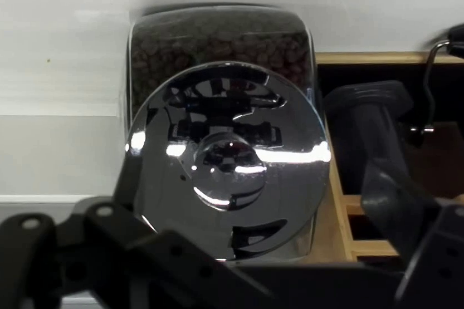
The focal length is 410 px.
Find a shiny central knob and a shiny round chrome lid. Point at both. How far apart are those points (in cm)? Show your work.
Shiny central knob: pixel (229, 169), depth ~ 24.6 cm
Shiny round chrome lid: pixel (226, 144), depth ~ 24.5 cm
Offset in the image plane ~ 1.5 cm
Depth offset = 24.6 - 24.5 = 0.1 cm
Distance = sqrt(offset in the image plane**2 + depth offset**2) = sqrt(1.5**2 + 0.1**2) = 1.5 cm
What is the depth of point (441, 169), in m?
0.433
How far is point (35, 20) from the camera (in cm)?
36.2
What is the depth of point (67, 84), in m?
0.441
